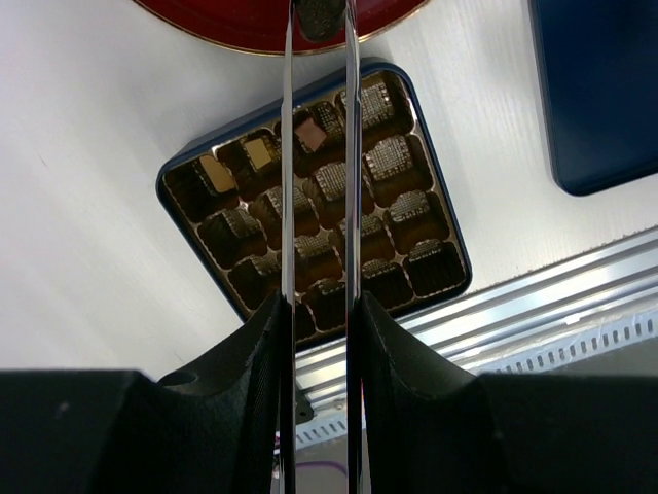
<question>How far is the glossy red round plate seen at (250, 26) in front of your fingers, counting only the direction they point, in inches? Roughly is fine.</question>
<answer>8 inches</answer>
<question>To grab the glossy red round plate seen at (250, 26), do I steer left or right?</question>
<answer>left</answer>
